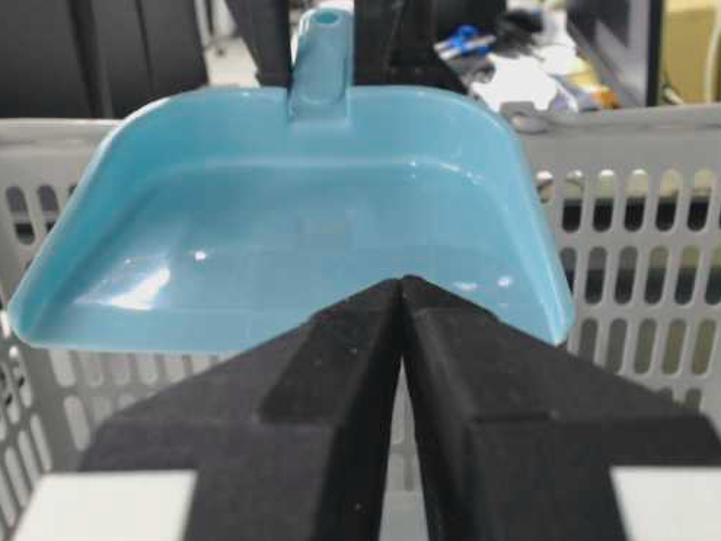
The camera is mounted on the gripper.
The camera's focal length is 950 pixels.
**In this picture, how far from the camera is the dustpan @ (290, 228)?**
I'd say 28.8 centimeters.

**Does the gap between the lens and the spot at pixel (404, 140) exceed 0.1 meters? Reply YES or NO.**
YES.

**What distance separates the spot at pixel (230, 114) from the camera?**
Its depth is about 31.9 centimeters.

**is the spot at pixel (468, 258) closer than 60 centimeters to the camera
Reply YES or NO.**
YES.

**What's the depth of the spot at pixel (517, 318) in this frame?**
24.0 centimeters from the camera.

